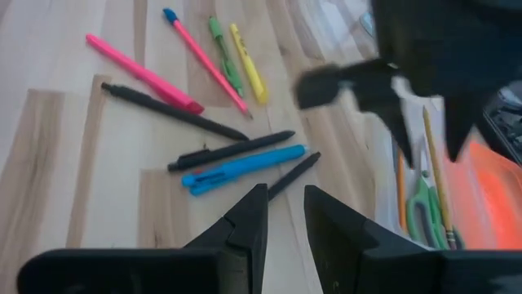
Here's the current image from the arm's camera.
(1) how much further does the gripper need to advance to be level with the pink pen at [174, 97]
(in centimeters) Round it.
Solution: 17
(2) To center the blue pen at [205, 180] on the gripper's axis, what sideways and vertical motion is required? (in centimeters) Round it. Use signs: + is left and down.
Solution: [6, 5]
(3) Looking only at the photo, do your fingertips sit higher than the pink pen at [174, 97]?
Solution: no
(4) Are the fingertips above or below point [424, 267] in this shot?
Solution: above
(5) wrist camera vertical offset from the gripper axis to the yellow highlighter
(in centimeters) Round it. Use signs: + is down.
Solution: -2
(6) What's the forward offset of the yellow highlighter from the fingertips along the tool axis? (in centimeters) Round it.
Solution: 23
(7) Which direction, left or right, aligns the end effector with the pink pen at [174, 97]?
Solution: left
